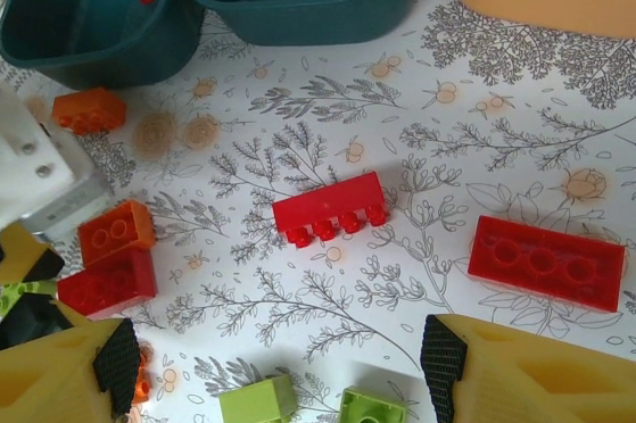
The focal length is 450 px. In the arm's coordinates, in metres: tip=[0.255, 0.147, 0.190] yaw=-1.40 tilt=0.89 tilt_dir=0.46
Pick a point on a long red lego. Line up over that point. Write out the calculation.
Long red lego: pixel (331, 206)
Where the gripper would land: (385, 347)
Error right in the picture ≈ -0.018 m
Error up in the picture ≈ 0.075 m
Picture right, in the arm's axes = (cos(yaw), sin(yaw)) = (cos(-1.40), sin(-1.40)) = (0.170, -0.985)
Picture up, in the arm's axes = (-sin(yaw), cos(yaw)) = (0.985, 0.170)
Move = error right × picture right + error up × picture up = -0.018 × (0.170, -0.985) + 0.075 × (0.985, 0.170) = (0.071, 0.030) m
New position = tip + move = (0.255, 0.147) + (0.071, 0.030) = (0.326, 0.177) m
Length of the move = √(0.071² + 0.030²) = 0.077 m
Lined up already (within 0.02 m)? 0.077 ≥ 0.02, so no
